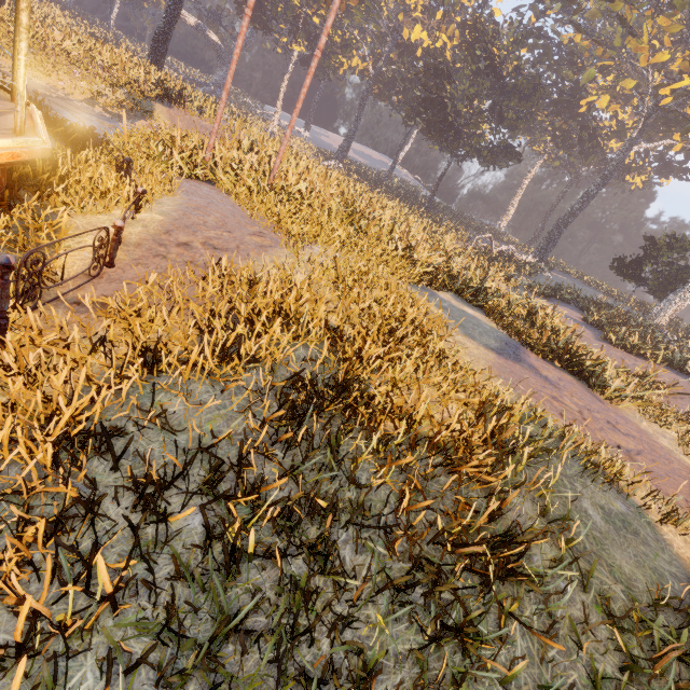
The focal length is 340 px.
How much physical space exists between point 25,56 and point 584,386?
12.6 metres

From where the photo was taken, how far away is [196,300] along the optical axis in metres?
5.13

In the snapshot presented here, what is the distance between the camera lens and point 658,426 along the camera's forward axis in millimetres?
9312

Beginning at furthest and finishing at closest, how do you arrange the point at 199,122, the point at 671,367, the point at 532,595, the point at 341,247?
the point at 199,122
the point at 671,367
the point at 341,247
the point at 532,595

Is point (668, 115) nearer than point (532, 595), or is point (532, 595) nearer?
point (532, 595)

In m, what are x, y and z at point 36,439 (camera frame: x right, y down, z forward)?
(-2.53, 0.77, 2.82)

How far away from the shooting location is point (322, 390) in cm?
372

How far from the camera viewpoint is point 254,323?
4559 millimetres

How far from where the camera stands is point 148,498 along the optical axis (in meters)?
2.35

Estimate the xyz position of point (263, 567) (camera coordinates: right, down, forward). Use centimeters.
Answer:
(-56, 154, 239)

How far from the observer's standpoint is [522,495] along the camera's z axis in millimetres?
3676

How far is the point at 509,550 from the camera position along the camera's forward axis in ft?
8.87

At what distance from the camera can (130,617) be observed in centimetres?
213

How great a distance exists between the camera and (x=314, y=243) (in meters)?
8.61

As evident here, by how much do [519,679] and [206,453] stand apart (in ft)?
9.39

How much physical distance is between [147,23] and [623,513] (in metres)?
91.8

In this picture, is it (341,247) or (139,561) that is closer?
(139,561)

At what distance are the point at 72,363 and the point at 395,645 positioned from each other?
393 cm

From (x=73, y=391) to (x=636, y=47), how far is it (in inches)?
1521

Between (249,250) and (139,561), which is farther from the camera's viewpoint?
(249,250)

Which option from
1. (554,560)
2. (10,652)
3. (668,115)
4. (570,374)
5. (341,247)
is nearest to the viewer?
(10,652)

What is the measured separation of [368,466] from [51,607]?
243 centimetres

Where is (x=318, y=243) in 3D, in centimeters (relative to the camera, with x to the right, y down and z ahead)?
(-61, -236, 798)
